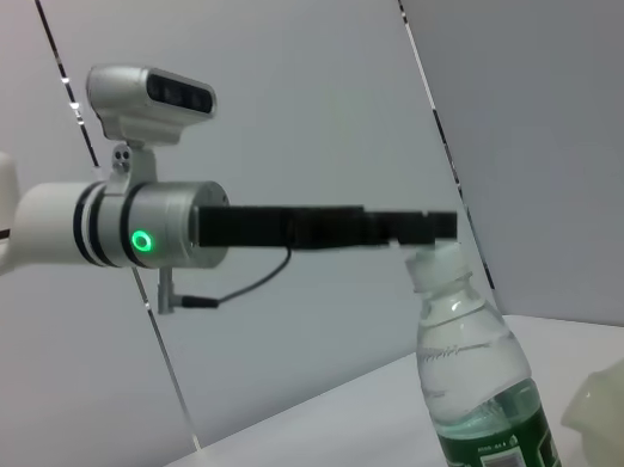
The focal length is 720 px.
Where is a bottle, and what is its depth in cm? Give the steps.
Location: (481, 393)
Edge pixels: (426, 403), (530, 368)
Size in the image = √((530 − 426)² + (403 − 368)²) = 110 px
Physical size ≈ 5.9 cm
Distance = focal length × physical size / size in the image = 720 × 5.9 / 110 = 38.6 cm
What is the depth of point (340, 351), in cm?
87.0
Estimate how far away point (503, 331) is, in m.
0.40
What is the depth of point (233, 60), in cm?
83.6
